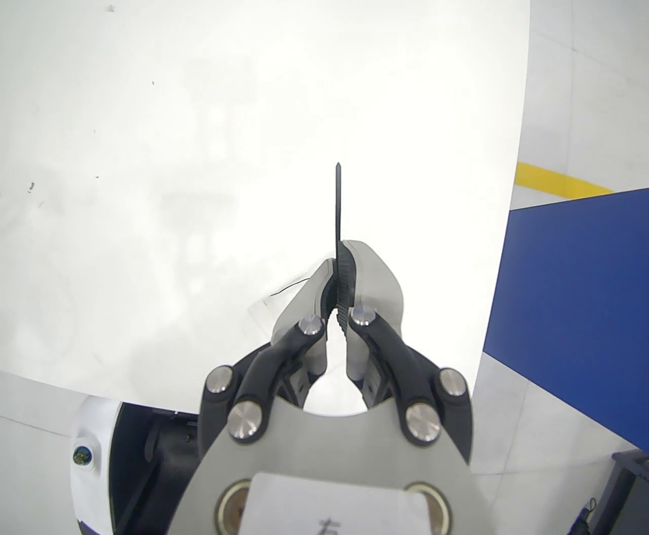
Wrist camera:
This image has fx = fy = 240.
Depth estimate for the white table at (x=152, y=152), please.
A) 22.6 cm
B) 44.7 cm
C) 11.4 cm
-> A
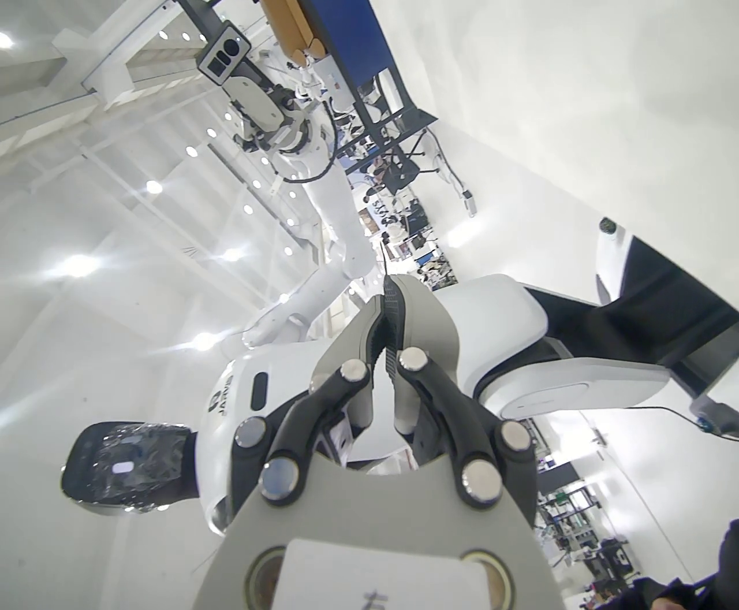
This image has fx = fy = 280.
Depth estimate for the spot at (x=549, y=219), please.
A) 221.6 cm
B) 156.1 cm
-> B
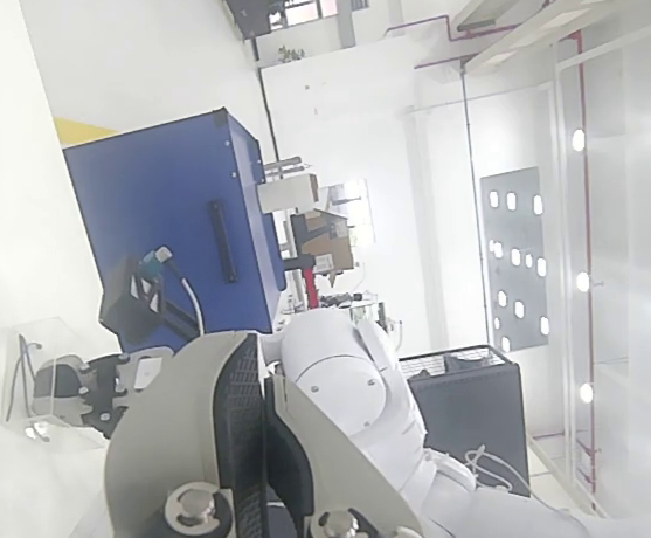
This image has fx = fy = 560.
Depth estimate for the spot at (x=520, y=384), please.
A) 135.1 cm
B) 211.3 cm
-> B
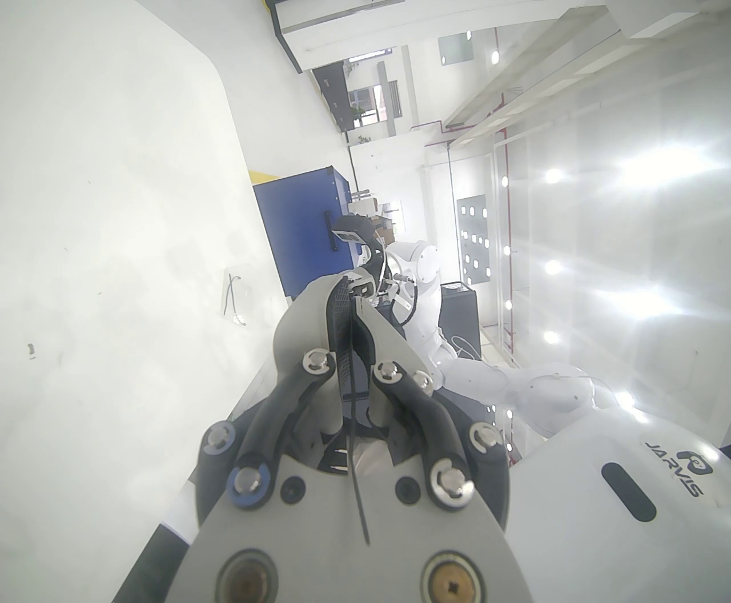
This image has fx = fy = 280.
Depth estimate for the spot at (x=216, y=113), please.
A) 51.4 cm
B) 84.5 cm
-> A
